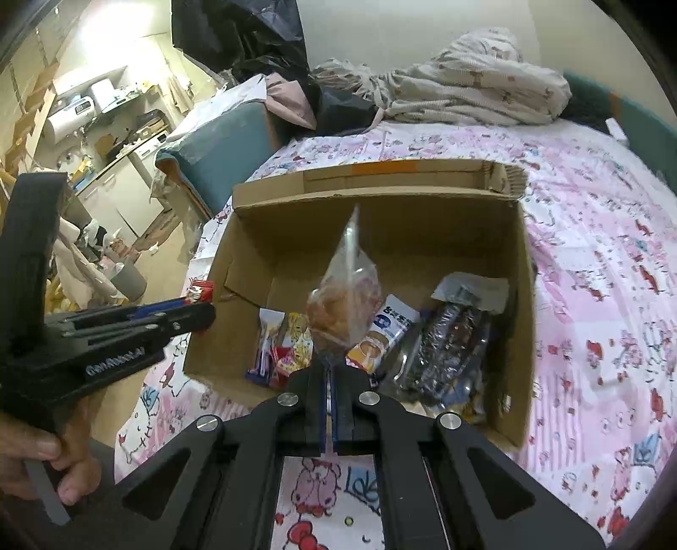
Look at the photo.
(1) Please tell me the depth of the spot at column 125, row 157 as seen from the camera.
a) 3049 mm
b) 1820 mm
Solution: b
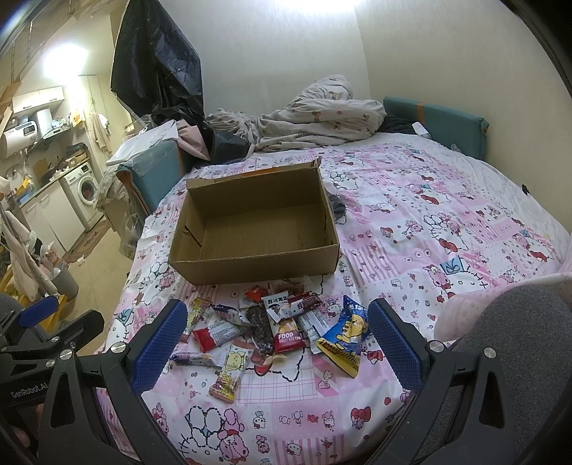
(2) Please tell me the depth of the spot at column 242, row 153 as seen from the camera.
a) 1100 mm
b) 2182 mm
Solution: a
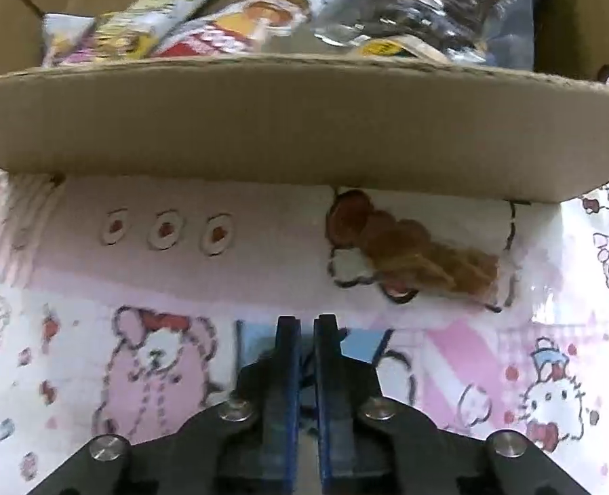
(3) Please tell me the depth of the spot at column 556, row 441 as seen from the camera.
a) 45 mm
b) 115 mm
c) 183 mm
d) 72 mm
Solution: b
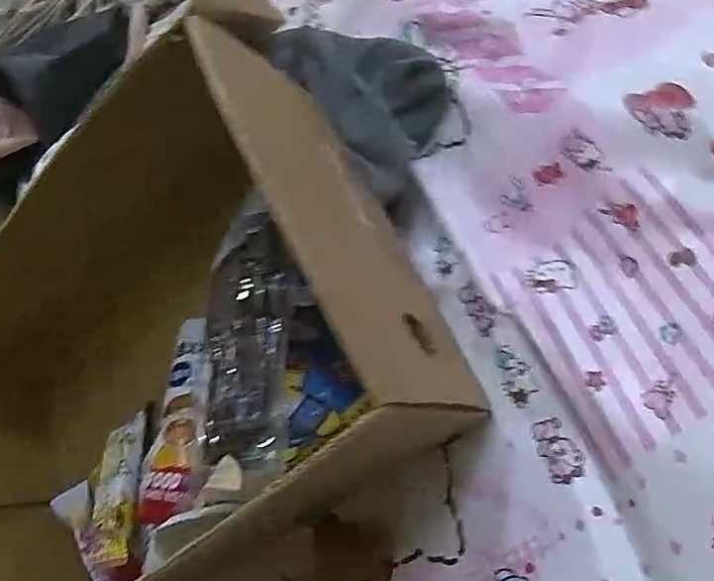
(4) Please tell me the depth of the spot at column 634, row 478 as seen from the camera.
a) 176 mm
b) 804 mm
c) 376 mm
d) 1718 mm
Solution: a
